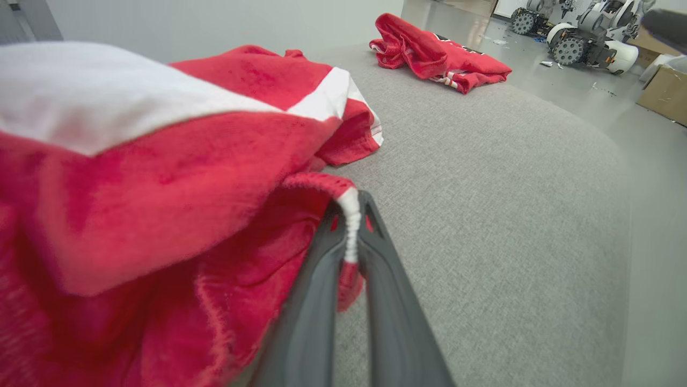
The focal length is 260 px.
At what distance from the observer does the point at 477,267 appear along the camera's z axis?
16.1 cm

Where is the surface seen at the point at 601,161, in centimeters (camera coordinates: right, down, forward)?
(29.9, -2.7, 29.1)

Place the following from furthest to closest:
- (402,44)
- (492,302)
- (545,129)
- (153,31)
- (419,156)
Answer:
(153,31), (402,44), (545,129), (419,156), (492,302)

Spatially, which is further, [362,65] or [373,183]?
[362,65]

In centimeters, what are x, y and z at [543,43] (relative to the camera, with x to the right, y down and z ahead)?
(210.8, -148.3, 266.7)

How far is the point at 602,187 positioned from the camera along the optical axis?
0.255m

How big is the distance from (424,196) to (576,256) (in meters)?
0.122

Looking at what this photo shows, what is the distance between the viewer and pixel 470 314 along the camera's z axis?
14.0cm

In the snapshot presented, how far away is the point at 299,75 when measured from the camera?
0.161 meters

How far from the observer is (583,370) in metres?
0.136

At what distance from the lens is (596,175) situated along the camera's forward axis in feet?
0.879

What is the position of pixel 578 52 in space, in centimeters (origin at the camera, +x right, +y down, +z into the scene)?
(212.0, -119.3, 225.8)

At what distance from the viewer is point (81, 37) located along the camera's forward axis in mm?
414

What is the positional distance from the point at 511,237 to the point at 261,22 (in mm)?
682

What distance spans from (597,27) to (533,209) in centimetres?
330.3

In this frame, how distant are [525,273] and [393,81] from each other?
26.5 cm

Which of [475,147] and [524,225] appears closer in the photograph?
[524,225]

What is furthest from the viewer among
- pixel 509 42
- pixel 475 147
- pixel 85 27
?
pixel 509 42

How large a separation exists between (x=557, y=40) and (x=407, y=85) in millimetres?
2907

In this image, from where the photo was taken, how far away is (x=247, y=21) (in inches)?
23.28

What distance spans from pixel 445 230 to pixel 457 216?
1.8cm

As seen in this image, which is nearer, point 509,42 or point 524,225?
point 524,225

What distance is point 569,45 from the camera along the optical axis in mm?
2249
